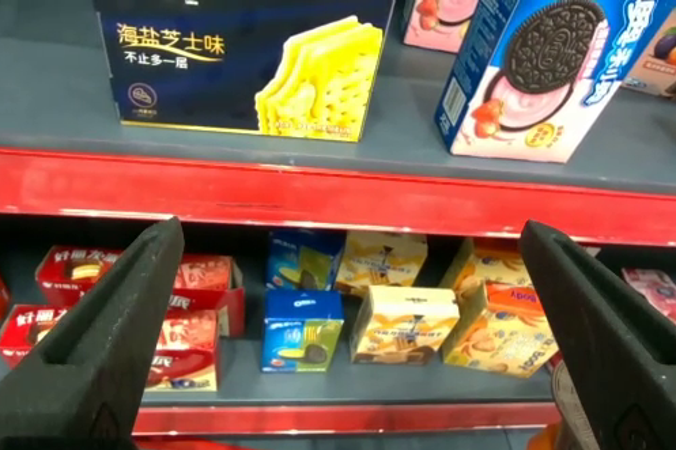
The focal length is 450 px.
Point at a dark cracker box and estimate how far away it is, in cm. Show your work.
Location: (242, 61)
Edges: (110, 71), (377, 71)
Size in the image = 377 - 110 = 267 px
Real size ≈ 14.7 cm
Depth = focal length · real size / size in the image = 450 · 14.7 / 267 = 24.8 cm
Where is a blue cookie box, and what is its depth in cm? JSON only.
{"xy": [543, 68], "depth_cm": 25.6}
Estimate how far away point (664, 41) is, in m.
0.382
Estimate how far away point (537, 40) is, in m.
0.243
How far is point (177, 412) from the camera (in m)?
0.544
